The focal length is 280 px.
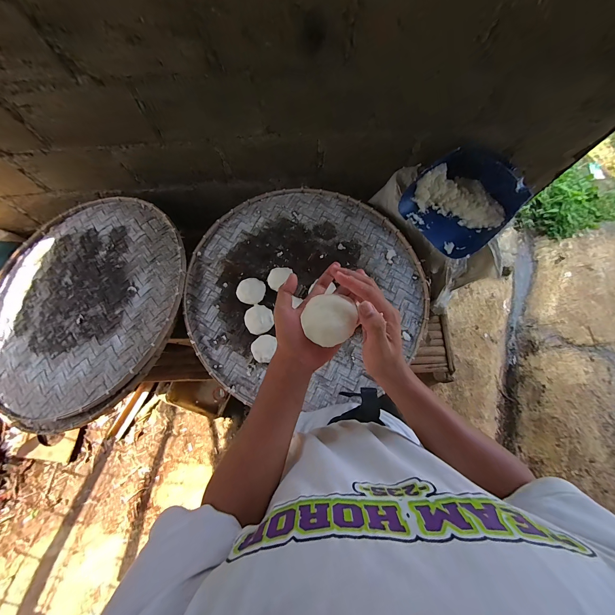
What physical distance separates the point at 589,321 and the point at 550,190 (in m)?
0.86

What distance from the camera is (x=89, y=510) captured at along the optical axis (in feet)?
4.00

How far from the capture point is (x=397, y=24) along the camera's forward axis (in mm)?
600

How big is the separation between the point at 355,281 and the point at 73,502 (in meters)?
1.67

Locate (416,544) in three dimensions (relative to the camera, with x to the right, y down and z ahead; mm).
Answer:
(73, 159, 185)

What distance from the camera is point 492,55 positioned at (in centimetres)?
66.3

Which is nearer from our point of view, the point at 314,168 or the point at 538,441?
the point at 314,168

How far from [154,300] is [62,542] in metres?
1.26

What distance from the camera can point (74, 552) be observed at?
1180 millimetres

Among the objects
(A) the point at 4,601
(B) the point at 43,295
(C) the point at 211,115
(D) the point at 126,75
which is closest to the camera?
(D) the point at 126,75

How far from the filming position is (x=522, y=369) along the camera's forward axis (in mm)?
1541

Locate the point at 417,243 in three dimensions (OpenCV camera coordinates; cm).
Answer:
(38.2, -22.2, 96.1)

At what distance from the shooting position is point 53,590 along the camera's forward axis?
1.14 metres

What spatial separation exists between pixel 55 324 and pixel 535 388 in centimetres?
208.7

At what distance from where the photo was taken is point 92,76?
0.65m

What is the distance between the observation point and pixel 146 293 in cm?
81.2

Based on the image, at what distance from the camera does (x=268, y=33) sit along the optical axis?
606 millimetres

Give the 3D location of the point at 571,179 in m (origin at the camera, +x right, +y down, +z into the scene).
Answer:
(1.780, -0.863, 1.868)

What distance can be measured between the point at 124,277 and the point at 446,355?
112.4cm

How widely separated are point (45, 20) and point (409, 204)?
978 mm

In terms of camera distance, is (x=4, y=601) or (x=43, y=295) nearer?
(x=43, y=295)

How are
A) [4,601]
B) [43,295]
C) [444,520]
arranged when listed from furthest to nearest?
1. [4,601]
2. [43,295]
3. [444,520]

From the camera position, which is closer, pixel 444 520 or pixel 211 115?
pixel 444 520
